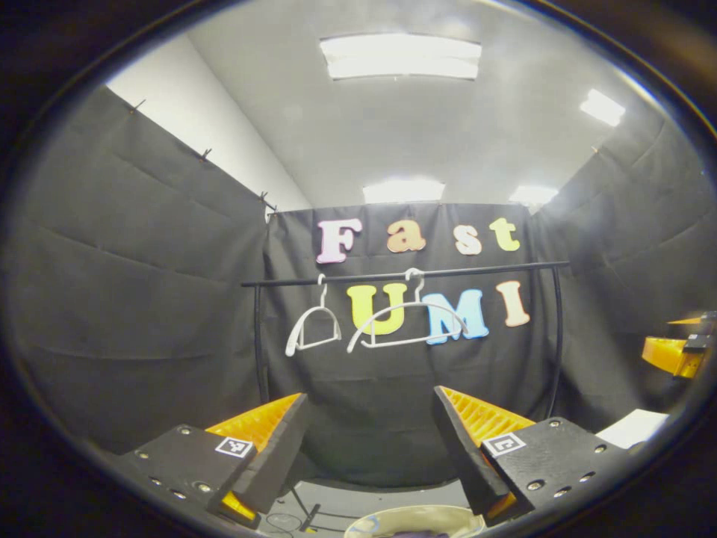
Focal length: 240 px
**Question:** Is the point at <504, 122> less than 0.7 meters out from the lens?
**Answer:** no

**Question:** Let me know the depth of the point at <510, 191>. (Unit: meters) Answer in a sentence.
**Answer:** The estimated depth of the point at <510, 191> from the camera is 2.87 meters.

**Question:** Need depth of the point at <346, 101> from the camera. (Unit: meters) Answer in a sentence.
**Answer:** The point at <346, 101> is at a depth of 1.80 meters.

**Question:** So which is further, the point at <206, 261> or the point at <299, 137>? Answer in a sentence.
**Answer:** Of the point at <206, 261> and the point at <299, 137>, the one farther from the camera is the point at <299, 137>.

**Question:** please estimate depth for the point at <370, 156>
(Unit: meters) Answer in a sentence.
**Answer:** The point at <370, 156> has a depth from the camera of 2.68 meters.

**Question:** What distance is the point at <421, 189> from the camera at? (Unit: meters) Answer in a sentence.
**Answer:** The point at <421, 189> sits 3.19 meters from the camera.

